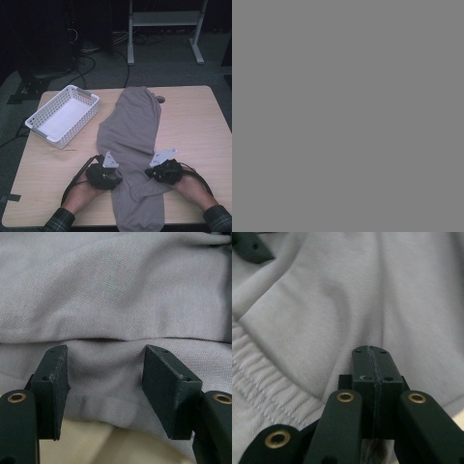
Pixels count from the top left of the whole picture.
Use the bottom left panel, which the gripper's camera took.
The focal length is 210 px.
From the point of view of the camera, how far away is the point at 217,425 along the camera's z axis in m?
0.061

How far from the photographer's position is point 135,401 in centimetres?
9.4

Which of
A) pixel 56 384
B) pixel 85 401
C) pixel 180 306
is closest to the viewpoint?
pixel 56 384

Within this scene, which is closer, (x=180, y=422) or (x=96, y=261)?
(x=180, y=422)

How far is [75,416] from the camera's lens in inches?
3.51

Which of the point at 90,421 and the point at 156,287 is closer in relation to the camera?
the point at 90,421

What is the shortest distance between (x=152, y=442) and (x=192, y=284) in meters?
0.086

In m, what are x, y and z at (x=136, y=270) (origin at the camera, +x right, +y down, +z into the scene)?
(0.010, -0.038, 0.105)

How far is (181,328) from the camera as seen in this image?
10.8cm

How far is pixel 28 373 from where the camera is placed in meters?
0.092

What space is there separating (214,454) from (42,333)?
80 millimetres

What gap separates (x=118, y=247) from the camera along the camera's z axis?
10.1cm

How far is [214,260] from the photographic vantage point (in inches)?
5.11

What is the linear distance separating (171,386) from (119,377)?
2.7 cm

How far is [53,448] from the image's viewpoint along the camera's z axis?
0.279ft

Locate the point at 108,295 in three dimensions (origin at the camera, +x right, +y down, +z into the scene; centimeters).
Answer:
(-0.4, -2.6, 10.3)

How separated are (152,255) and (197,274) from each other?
3.2 centimetres
